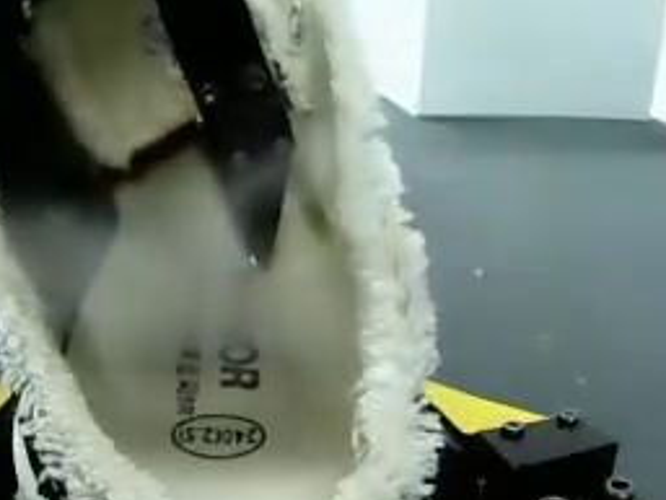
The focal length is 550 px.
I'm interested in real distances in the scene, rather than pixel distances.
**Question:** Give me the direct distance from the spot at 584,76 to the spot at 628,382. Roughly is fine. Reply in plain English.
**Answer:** It comes to 35 centimeters.

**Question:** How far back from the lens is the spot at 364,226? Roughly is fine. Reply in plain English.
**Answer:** I'd say 10 centimeters.

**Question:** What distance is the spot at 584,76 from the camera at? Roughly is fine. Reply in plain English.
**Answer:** It's roughly 43 centimeters from the lens.

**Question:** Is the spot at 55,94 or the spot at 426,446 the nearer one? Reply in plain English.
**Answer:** The spot at 426,446, by the look of it.

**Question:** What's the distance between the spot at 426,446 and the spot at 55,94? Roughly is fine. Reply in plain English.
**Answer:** Roughly 12 centimeters.

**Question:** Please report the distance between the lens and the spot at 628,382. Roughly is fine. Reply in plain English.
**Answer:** The camera is 16 centimeters from the spot at 628,382.

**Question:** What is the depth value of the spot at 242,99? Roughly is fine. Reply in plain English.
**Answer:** Its depth is about 13 centimeters.

